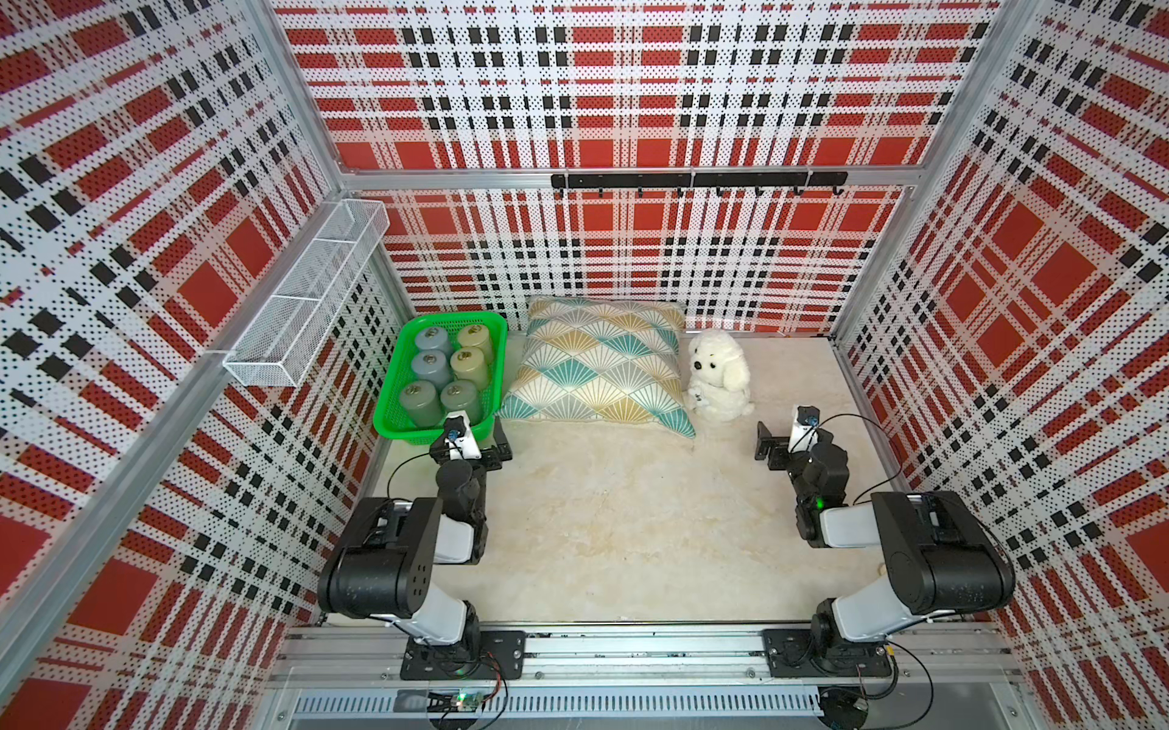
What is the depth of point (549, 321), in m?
1.051
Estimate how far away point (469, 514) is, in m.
0.710
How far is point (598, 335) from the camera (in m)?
1.000
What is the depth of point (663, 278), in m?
1.166
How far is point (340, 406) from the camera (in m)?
0.943
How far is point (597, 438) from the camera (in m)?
1.036
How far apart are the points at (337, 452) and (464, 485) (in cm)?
41.3
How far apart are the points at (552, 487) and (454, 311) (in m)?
0.592
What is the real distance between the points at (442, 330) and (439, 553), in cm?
66.9
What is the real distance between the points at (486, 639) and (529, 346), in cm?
57.8
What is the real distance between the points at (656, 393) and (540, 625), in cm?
48.3
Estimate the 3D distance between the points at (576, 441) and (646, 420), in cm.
18.0
